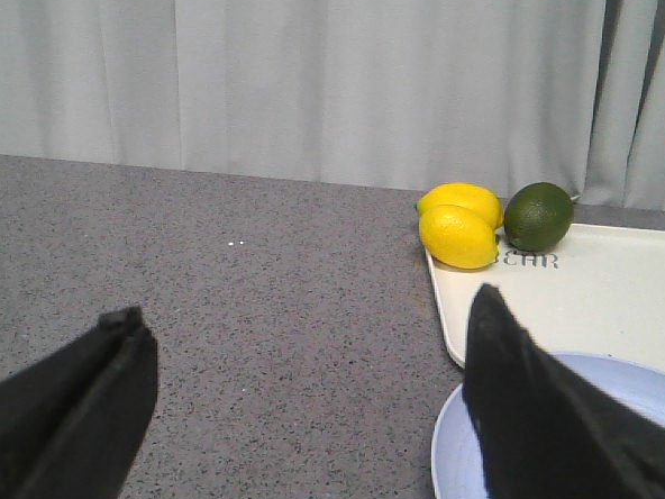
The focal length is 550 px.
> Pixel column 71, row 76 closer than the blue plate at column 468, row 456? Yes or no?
no
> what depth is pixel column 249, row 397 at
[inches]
~15.6in
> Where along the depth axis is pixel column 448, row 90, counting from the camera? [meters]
~0.672m
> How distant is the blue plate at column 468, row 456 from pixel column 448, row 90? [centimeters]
~45.8cm
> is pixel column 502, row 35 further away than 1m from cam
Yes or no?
no
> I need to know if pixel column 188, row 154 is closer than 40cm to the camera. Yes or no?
no
